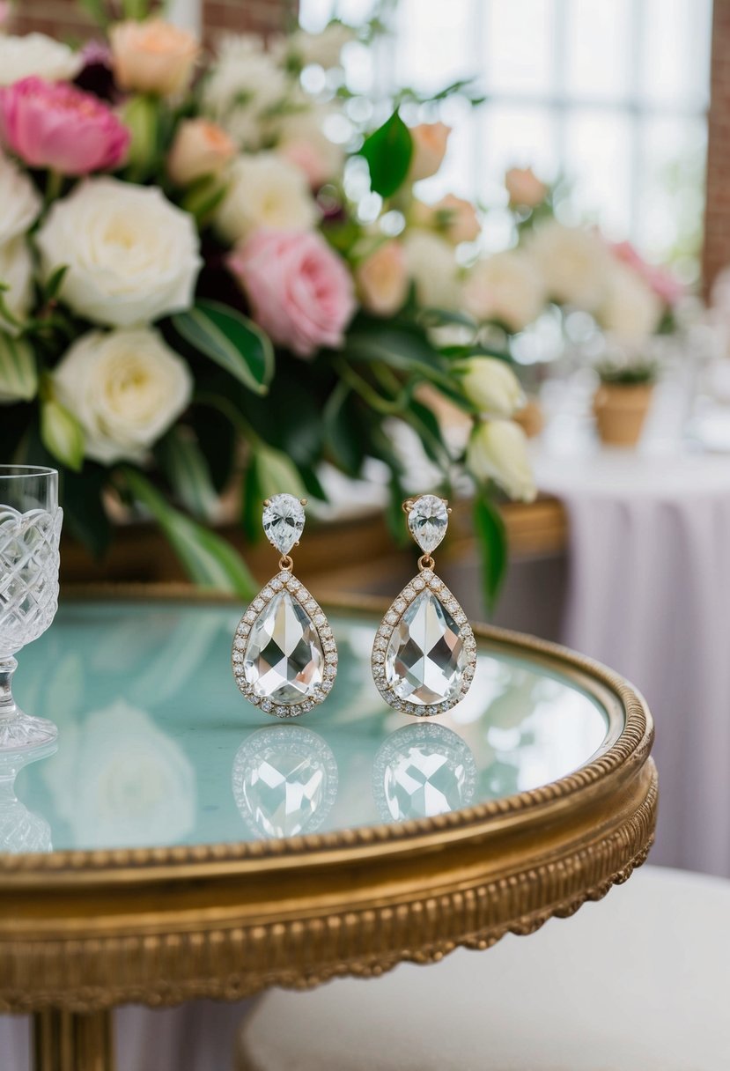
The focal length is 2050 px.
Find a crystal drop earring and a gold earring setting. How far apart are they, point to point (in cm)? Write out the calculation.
Crystal drop earring: at (284, 630), depth ≈ 38.0 cm
Gold earring setting: at (425, 630), depth ≈ 38.3 cm
Difference in the image plane ≈ 2.6 cm
Depth difference = 38.3 - 38.0 = 0.3 cm
Distance = √(difference in the image plane² + depth difference²) = √(2.6² + 0.3²) = 2.6 cm
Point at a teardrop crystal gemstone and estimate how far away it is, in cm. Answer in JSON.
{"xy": [283, 653], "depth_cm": 38.1}
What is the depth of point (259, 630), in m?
0.381
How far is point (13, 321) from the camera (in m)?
0.438
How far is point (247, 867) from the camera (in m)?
0.313
